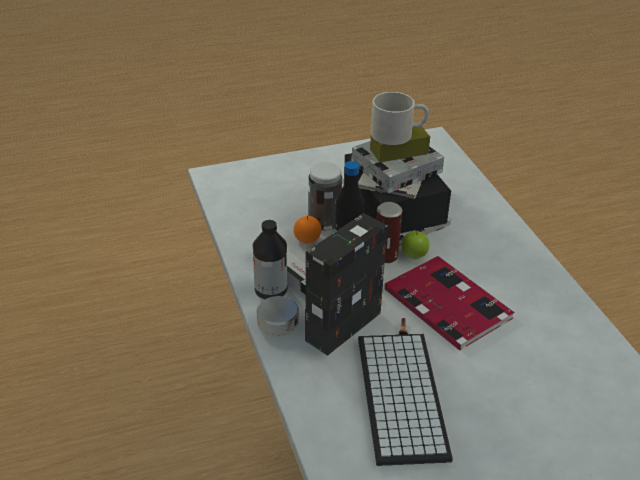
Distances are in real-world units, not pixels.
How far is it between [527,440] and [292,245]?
687mm

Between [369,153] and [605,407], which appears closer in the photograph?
[605,407]

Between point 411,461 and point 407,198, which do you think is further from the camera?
point 407,198

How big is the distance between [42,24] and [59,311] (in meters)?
2.282

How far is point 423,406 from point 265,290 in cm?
42.1

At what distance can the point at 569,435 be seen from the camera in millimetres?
1500

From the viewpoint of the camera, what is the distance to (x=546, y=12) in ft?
15.431

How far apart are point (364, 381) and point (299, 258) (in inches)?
15.24

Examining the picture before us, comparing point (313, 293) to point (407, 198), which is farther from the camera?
point (407, 198)

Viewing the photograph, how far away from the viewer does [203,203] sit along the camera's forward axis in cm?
203.0

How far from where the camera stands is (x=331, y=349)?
164.2 cm

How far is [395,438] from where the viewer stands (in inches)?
57.78

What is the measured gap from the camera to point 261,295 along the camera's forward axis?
1.764 meters

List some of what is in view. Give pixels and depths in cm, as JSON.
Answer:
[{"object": "jar", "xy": [324, 193], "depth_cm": 188.3}, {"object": "bottle", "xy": [270, 262], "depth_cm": 170.2}]

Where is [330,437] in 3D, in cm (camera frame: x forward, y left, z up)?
(148.8, -1.8, -34.6)

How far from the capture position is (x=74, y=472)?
2.272 metres

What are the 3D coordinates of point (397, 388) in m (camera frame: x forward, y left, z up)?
(1.557, -0.142, -0.272)

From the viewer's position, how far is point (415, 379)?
5.169ft
